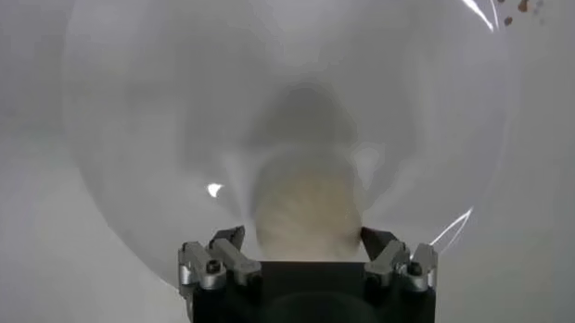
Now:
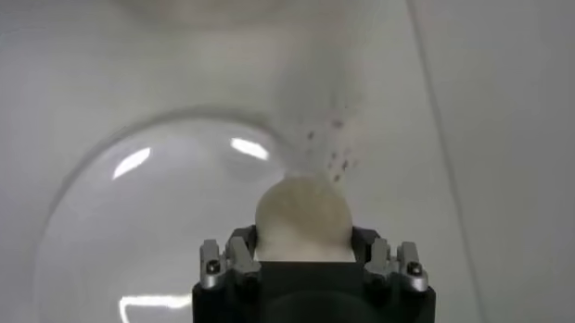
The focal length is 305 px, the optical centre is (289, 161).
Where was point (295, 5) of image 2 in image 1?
out of view
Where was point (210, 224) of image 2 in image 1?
[296, 93]
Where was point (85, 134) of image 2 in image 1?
out of view
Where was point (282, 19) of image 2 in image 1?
out of view
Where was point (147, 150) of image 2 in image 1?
out of view
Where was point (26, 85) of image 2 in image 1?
out of view
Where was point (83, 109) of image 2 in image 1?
out of view
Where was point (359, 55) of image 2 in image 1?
out of view
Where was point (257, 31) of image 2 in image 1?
out of view
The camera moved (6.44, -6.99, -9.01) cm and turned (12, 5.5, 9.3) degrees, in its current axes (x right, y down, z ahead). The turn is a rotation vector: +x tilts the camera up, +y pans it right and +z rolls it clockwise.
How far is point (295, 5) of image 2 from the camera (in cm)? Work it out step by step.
Same point in image 1: out of view, so can't triangulate
Estimated depth ≈ 37.9 cm
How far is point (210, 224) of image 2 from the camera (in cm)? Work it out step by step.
Same point in image 1: (296, 93)
Lens distortion: small
Corrected for the turn = (296, 93) rotated by (-12, -5.5, -9.3) degrees = (261, 160)
Shift in y = 160 - 224 = -64 px
Pixels from centre = 160 - 161 = -1 px
Depth = (focal length * move down - pixels from centre * move ahead) / shift = (305 * (-6.99) - (-1) * (-9.01)) / (-64) = (-2131.95 - 9.01) / (-64) = -2140.96 / (-64) = 33.5 cm
